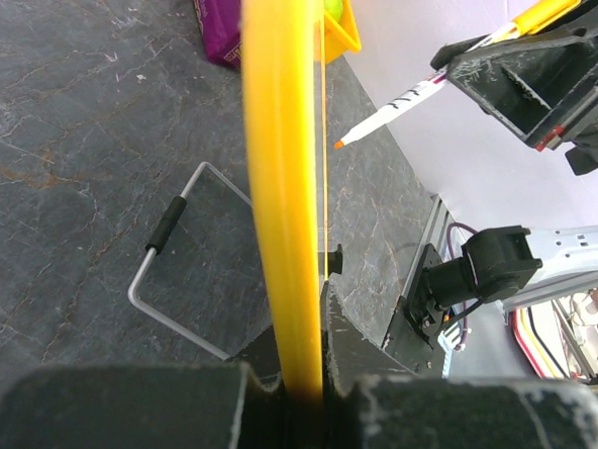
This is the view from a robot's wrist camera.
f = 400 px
### Looking at this photo, what's the depth of the marker at (416, 95)?
Approx. 244 millimetres

### Sideways adjustment for the purple snack bag at (223, 22)?
87 millimetres to the left

### What's the approach distance from the fingertips to the purple snack bag at (223, 22)?
Approx. 336 millimetres

### Give the lateral move that would center the gripper on the marker at (416, 95).
65 millimetres to the right

